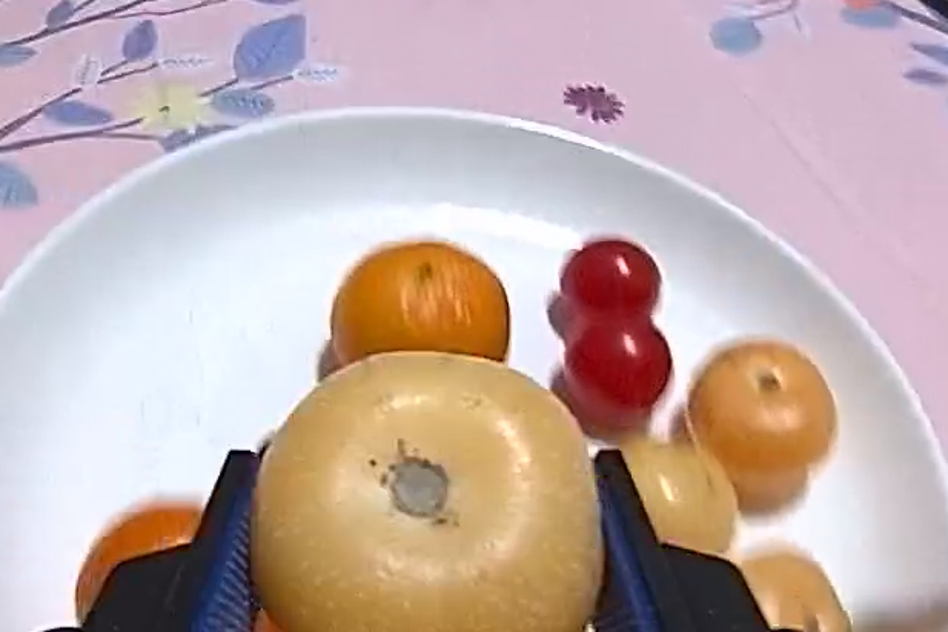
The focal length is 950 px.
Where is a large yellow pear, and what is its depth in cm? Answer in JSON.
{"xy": [427, 528], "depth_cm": 9.4}
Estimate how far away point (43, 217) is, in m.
0.30
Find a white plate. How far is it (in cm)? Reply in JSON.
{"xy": [111, 312], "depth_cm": 24.9}
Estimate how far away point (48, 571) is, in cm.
19.7
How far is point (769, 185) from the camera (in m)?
0.37
